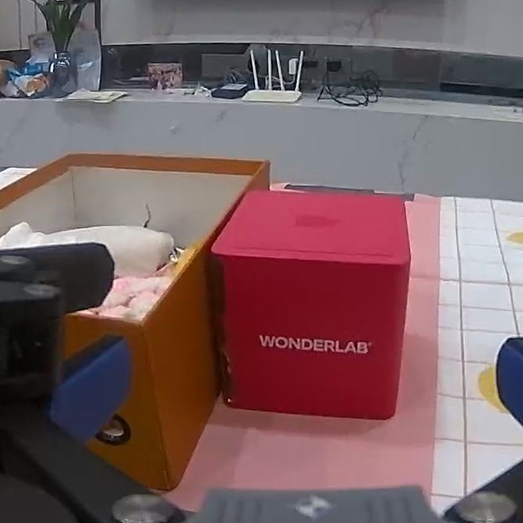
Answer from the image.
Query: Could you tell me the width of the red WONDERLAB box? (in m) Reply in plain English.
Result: Probably around 0.11 m.
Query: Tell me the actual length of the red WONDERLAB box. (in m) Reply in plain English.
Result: Best guess, 0.16 m.
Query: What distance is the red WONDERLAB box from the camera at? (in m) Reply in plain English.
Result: Roughly 0.34 m.
